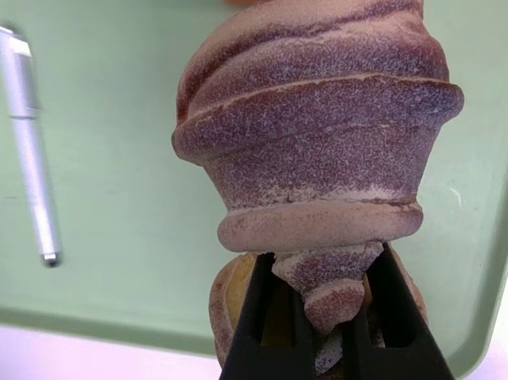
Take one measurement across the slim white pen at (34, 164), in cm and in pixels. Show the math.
Physical size ~ 14.0 cm
Edges: (9, 27), (54, 265)
Apparent size = sqrt((54 - 9)**2 + (265 - 27)**2) = 242 px
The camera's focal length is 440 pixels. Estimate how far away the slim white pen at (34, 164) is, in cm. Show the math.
Depth = focal length * physical size / apparent size = 440 * 14.0 / 242 = 25.5 cm
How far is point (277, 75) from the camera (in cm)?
7.9
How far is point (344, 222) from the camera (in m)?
0.080
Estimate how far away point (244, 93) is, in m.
0.081
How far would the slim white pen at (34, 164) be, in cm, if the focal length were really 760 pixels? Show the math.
Depth = focal length * physical size / apparent size = 760 * 14.0 / 242 = 44.0 cm
